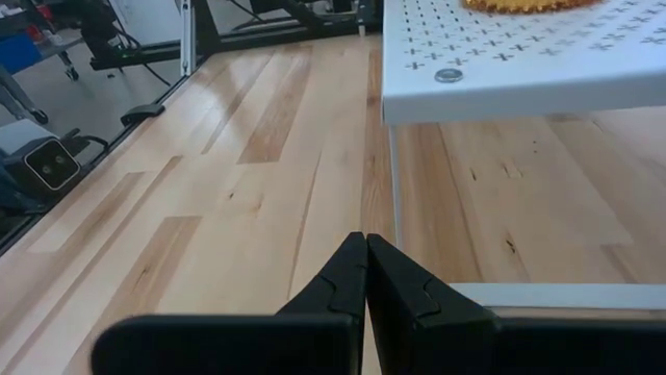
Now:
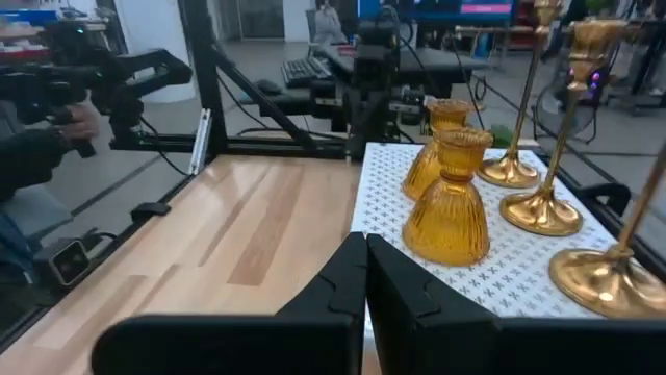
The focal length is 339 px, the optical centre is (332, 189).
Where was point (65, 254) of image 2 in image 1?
[41, 154]
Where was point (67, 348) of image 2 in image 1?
[63, 250]
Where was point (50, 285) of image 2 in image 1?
[39, 195]
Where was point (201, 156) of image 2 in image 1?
[191, 52]
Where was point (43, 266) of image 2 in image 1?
[18, 168]
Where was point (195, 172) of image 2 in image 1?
[187, 73]
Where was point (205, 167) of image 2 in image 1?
[198, 67]
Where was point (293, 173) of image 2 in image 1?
[299, 55]
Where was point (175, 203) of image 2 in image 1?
[169, 103]
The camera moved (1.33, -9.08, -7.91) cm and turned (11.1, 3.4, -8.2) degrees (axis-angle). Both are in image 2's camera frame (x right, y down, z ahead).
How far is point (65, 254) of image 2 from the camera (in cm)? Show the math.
Same point in image 1: (41, 154)
Lens distortion: small
Corrected for the turn = (41, 154) rotated by (-11.1, -3.4, 8.2) degrees = (12, 175)
Shift in y = 175 - 254 = -79 px
Pixels from centre = 175 - 189 = -14 px
Depth = (focal length * move down - pixels from centre * move ahead) / shift = (339 * (-9.08) - (-14) * (-7.91)) / (-79) = (-3078.12 - 110.74) / (-79) = -3188.86 / (-79) = 40.4 cm
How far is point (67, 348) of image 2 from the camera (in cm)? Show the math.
Same point in image 1: (63, 250)
Lens distortion: small
Corrected for the turn = (63, 250) rotated by (-11.1, -3.4, 8.2) degrees = (3, 281)
Shift in y = 281 - 348 = -67 px
Pixels from centre = 281 - 189 = 92 px
Depth = (focal length * move down - pixels from centre * move ahead) / shift = (339 * (-9.08) - 92 * (-7.91)) / (-67) = (-3078.12 - (-727.72)) / (-67) = -2350.4 / (-67) = 35.1 cm
